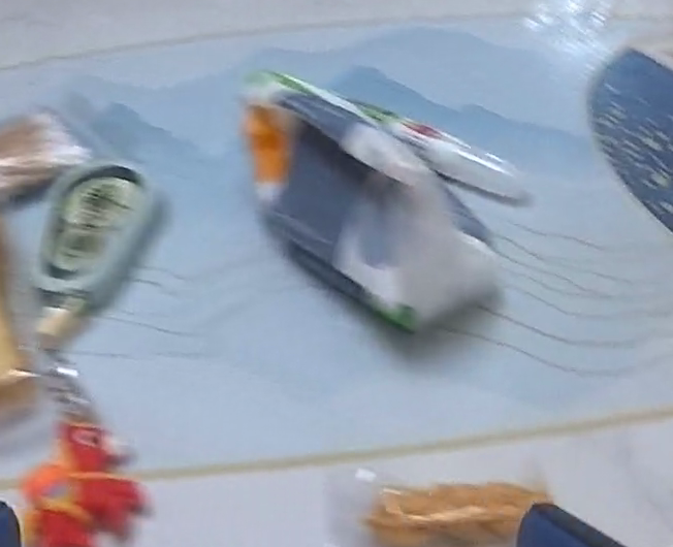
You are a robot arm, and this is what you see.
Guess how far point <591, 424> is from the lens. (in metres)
Estimated at 0.253 metres.

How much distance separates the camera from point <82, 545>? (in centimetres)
It's about 21.4 centimetres away.

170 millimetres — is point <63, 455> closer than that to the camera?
nope

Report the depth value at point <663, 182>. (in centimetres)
Looks like 34.3 centimetres.

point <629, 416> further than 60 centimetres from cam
nope

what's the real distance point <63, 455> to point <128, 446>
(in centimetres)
Around 2.3 centimetres, point to point.

